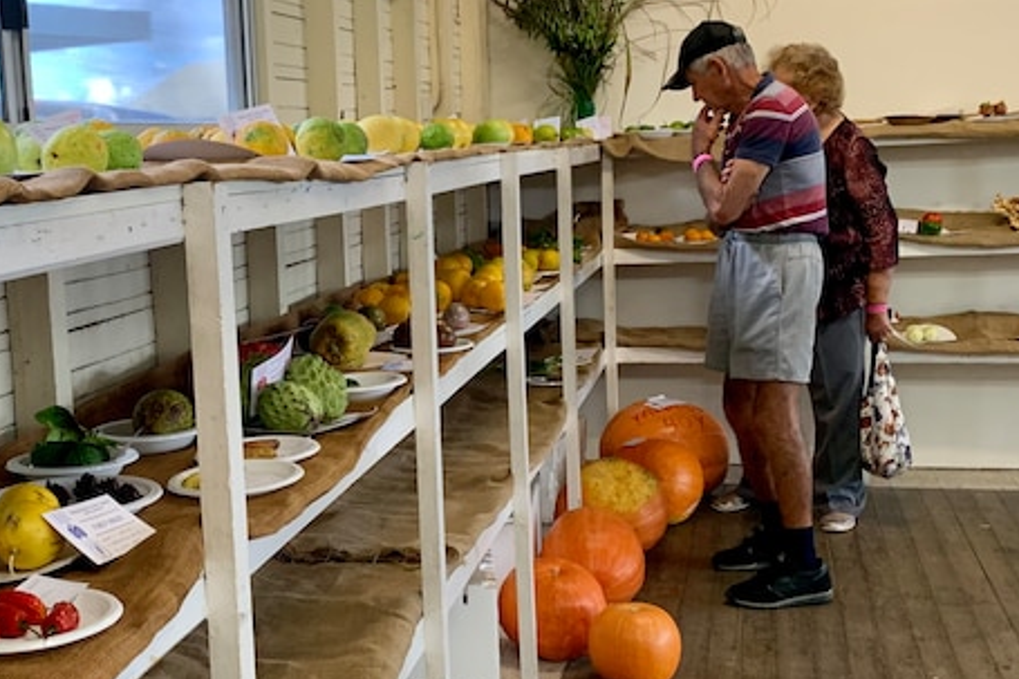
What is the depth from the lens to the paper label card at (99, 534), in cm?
209.8
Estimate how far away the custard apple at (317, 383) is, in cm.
293.0
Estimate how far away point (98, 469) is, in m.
2.484
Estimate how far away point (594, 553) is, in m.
4.680
